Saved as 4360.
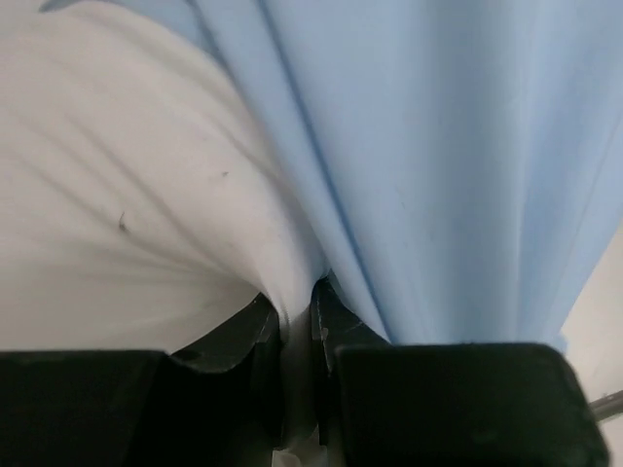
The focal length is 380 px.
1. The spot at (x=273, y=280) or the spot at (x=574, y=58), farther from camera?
the spot at (x=574, y=58)
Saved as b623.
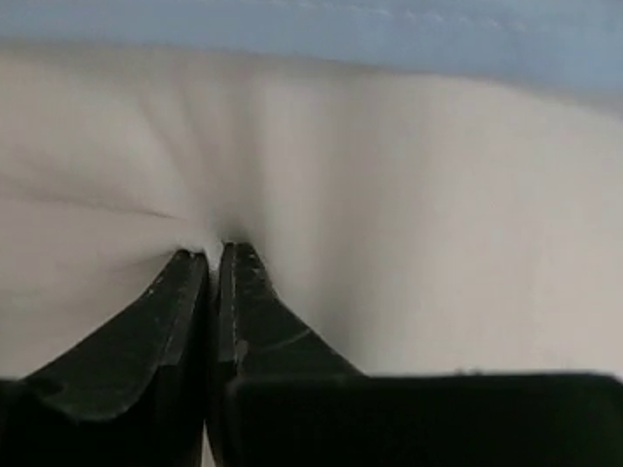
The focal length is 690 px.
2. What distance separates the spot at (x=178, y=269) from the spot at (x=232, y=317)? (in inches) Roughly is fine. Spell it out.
one inch
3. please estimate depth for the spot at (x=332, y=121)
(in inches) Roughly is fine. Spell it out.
six inches
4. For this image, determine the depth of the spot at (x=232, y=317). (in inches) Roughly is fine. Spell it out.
four inches
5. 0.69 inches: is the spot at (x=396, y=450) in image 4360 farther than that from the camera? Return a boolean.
true
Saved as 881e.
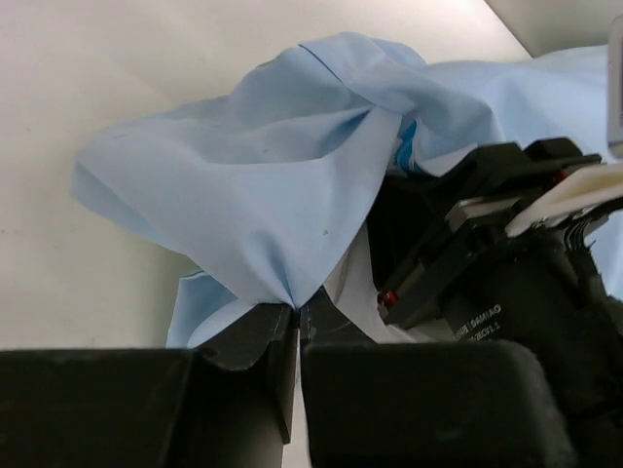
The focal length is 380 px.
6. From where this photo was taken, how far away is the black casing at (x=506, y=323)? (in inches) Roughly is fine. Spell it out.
five inches
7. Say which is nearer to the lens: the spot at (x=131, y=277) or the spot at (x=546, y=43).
the spot at (x=131, y=277)
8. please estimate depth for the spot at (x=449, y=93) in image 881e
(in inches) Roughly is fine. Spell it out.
seven inches
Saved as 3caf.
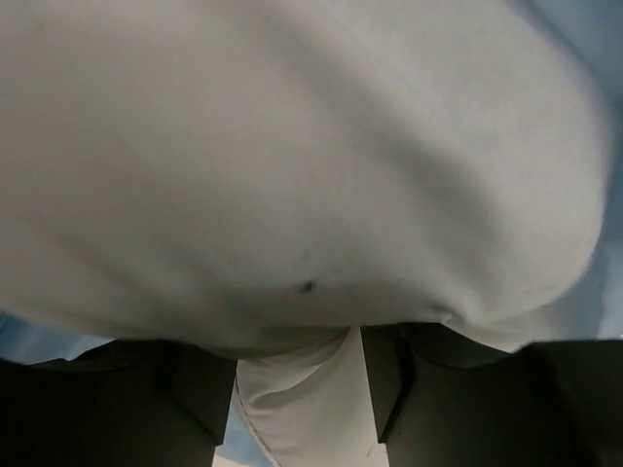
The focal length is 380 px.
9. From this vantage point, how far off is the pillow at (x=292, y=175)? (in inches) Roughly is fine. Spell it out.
four inches
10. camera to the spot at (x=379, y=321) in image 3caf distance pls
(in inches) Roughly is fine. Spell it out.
four inches
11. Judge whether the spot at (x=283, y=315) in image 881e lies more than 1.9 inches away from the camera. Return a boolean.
true
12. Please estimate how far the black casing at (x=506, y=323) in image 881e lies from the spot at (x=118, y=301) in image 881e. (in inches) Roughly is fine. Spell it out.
ten inches
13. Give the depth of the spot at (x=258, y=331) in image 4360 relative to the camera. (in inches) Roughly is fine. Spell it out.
three inches
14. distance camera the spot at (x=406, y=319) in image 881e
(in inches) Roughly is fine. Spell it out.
seven inches
